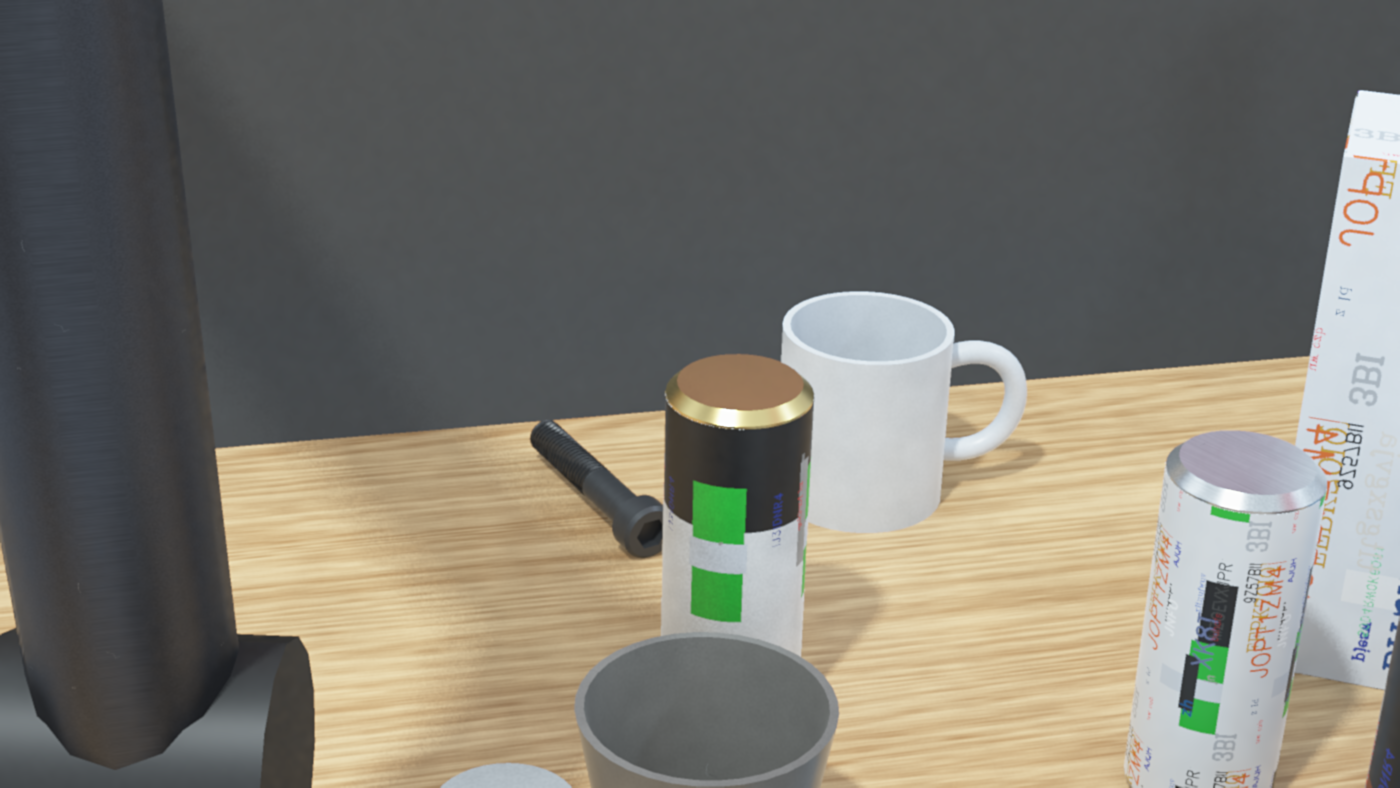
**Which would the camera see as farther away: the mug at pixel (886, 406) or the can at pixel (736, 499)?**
the mug

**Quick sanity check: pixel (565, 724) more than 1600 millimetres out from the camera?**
no

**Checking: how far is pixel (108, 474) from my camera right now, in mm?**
about 512 millimetres

